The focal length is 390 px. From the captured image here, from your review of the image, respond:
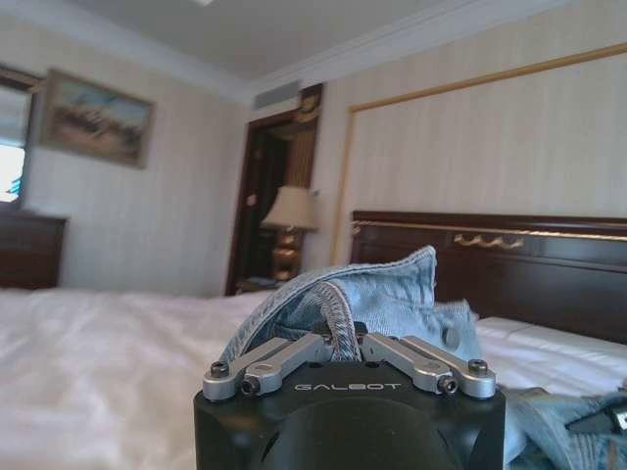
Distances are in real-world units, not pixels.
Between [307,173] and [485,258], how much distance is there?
166.7 centimetres

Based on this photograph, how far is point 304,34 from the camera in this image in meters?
2.94

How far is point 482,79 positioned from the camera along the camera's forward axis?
7.145 ft

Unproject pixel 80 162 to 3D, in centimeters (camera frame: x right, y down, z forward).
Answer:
(-189.4, -63.7, 310.9)

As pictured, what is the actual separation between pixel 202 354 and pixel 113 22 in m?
3.27

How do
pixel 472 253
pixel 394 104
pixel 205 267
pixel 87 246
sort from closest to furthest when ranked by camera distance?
pixel 472 253 < pixel 394 104 < pixel 87 246 < pixel 205 267

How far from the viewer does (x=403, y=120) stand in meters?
2.57

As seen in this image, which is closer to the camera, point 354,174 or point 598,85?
point 598,85

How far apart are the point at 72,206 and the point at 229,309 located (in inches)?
88.54

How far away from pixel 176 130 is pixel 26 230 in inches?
61.84

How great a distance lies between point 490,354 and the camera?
1106 mm

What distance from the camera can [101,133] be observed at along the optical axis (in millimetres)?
3181

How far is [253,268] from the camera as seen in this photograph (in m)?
4.03

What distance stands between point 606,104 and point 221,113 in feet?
10.50

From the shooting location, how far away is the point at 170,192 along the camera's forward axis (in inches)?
142.52

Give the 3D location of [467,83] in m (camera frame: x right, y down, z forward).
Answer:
(0.897, -0.919, 2.247)

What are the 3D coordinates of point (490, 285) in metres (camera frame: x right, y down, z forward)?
(0.920, 0.235, 2.016)

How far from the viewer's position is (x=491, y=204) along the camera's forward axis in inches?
82.12

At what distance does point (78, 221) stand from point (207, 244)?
1.15m

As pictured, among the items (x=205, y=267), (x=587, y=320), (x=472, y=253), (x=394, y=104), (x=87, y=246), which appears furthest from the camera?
(x=205, y=267)

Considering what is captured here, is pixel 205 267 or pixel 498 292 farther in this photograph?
pixel 205 267

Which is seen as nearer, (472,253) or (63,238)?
(472,253)

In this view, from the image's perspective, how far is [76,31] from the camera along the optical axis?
9.896 feet
